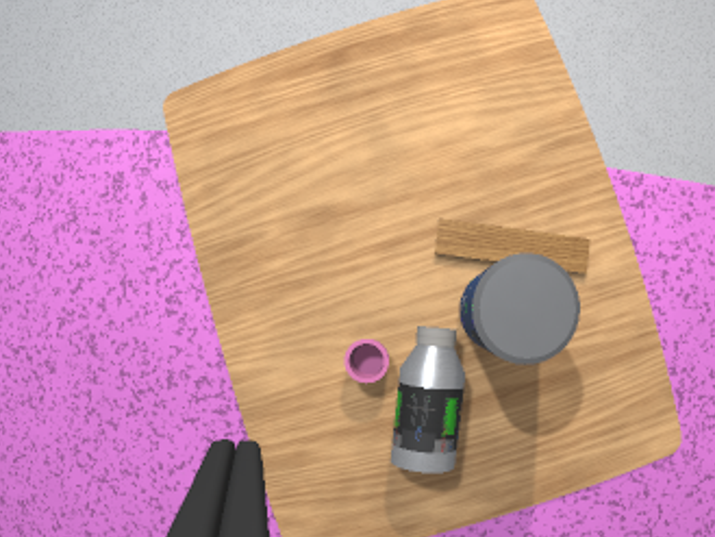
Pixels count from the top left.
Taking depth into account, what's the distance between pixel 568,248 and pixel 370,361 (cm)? ~18.2 cm
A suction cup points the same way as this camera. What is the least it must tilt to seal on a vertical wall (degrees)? ~82°
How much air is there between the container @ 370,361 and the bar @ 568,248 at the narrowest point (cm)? ~8.2 cm
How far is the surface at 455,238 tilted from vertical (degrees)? ~90°
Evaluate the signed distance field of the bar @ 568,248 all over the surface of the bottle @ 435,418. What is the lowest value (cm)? ~5.7 cm
